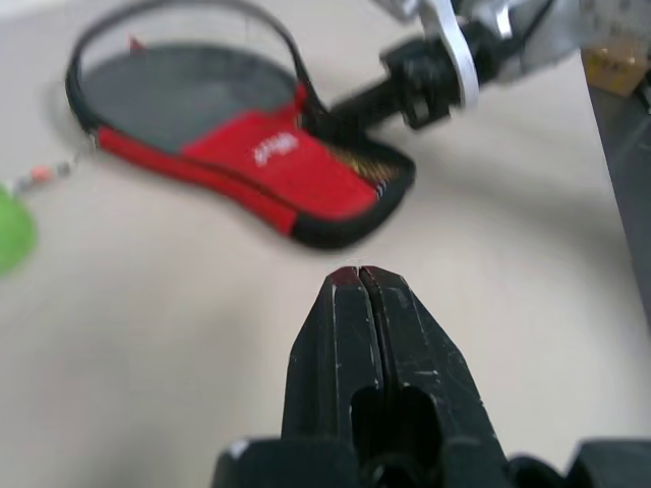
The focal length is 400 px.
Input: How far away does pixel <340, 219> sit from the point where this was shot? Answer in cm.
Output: 23.1 cm
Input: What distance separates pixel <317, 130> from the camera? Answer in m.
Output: 0.288 m
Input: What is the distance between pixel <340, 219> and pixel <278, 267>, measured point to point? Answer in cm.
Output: 4.5 cm
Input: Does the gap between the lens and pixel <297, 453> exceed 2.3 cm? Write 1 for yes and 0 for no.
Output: 1
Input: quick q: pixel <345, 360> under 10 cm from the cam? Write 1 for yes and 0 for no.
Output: 1
